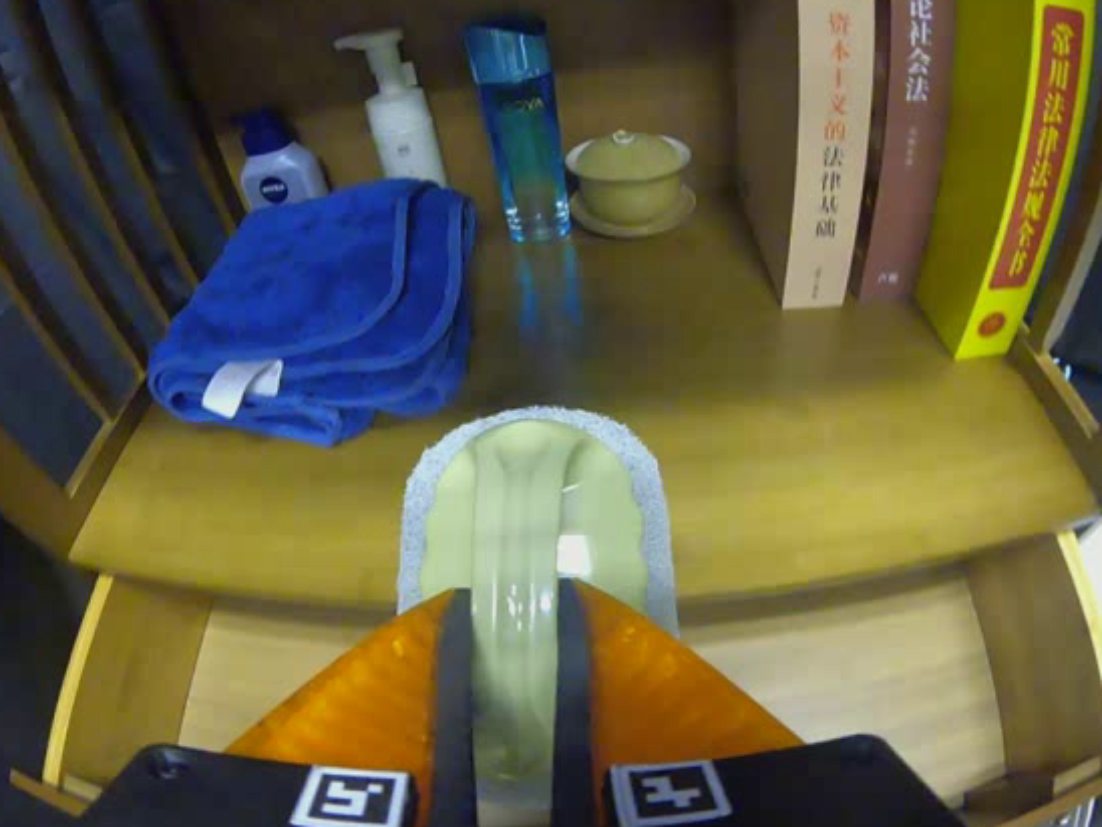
To pass between the tall blue bottle at (517,129) and the small blue-capped bottle at (280,166) without going around either, which side of the small blue-capped bottle at (280,166) should the fingers skim past, right or left?
Right
To shift a zoomed-in viewing window from the lidded cup over to the small blue-capped bottle at (280,166), would the window move right or left?
Left
Imagine showing someone this image flipped left-to-right; which object would they see farther left, the white pump bottle at (401,113) or the lidded cup?
The lidded cup
